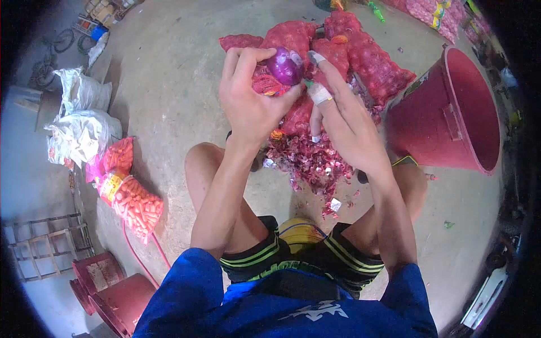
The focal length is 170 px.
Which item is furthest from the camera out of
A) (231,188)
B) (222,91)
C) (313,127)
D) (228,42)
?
(228,42)

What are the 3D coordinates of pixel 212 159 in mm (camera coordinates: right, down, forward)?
(-108, -21, 353)

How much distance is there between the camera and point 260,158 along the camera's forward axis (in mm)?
823

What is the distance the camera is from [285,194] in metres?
0.817

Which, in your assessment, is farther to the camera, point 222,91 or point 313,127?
point 313,127

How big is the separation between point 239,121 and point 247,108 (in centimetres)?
2.4

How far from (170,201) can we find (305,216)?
0.776 meters

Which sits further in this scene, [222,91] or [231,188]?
[231,188]

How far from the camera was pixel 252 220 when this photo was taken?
41.0 centimetres

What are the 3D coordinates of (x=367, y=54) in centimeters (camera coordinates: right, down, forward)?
(48.8, -54.7, 58.0)

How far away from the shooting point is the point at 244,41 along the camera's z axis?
27.14 inches

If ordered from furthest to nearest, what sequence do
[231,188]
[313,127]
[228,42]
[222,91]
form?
[228,42], [231,188], [313,127], [222,91]

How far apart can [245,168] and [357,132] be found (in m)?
0.167

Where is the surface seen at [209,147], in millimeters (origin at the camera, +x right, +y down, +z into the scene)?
(-119, -47, 366)

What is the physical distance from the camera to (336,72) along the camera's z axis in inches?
7.08

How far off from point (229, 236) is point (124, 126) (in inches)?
52.92

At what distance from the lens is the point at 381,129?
2.423 feet

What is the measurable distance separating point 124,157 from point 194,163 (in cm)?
91.8

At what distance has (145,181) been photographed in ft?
3.186

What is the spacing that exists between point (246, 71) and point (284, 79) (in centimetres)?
6.4

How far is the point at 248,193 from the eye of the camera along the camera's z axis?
844 millimetres

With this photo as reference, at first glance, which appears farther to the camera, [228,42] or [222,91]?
[228,42]

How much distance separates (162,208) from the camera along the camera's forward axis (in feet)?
3.005
